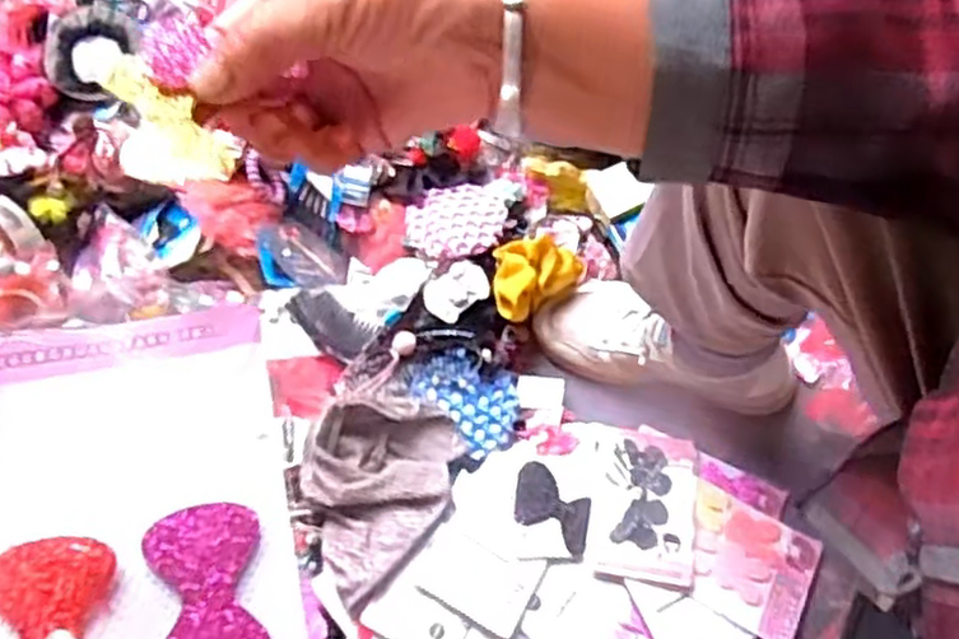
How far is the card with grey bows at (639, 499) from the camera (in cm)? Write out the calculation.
Endpoints: (639, 430), (640, 582)
True size ≈ 13.2 cm
Apparent size = √((640 - 639)² + (582 - 430)²) = 152 px
Focal length ≈ 860 px
Distance = focal length × true size / apparent size = 860 × 13.2 / 152 = 74.7 cm
